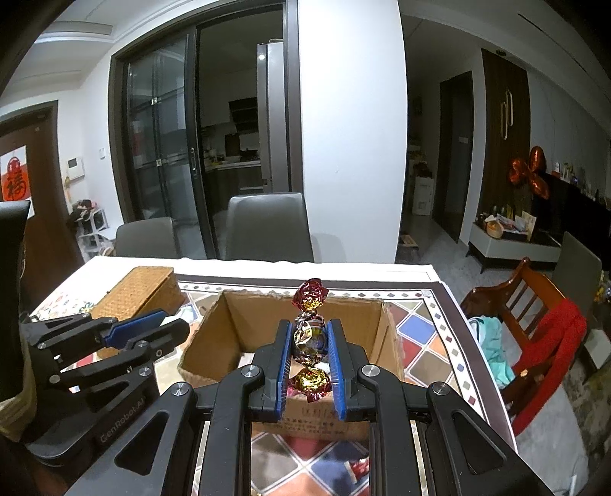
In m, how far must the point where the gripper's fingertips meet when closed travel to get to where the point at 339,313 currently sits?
0.191

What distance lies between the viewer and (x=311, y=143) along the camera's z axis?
3.904ft

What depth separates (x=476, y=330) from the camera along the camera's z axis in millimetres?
587

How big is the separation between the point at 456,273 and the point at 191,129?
2.461m

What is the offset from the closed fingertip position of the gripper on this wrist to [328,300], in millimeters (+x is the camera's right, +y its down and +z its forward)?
(24, 14, 178)

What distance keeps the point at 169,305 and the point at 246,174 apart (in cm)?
316.9

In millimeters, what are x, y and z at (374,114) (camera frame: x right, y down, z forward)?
(358, -813, 1069)

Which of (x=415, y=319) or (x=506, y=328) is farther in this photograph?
(x=506, y=328)

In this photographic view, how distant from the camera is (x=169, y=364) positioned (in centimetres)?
36.6

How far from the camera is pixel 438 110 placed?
244.5 cm

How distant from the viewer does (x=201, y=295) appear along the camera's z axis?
56.3 cm

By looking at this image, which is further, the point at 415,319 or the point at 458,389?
the point at 415,319

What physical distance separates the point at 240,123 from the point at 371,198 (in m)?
2.902

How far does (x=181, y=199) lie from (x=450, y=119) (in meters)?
3.337

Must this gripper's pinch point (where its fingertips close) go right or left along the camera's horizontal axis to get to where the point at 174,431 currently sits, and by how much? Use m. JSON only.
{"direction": "left", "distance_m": 0.038}

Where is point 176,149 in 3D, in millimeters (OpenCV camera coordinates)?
(-951, -815, 1363)

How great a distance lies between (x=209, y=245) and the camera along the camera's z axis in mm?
1702

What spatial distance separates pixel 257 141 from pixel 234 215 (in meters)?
2.819

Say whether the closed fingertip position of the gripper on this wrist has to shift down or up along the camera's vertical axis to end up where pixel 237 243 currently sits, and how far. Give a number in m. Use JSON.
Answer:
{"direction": "up", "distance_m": 0.127}

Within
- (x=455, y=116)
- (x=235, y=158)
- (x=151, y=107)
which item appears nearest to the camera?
(x=151, y=107)

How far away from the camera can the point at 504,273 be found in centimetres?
181.9

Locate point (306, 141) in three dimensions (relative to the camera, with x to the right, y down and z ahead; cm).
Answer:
(-1.2, -67.2, 118.8)

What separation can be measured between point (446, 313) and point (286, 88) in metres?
1.339

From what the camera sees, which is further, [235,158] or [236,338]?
[235,158]

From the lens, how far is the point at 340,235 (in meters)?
1.459

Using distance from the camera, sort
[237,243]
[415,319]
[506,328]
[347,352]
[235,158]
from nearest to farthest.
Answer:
[347,352]
[415,319]
[506,328]
[237,243]
[235,158]

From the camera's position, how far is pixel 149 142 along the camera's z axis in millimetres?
1324
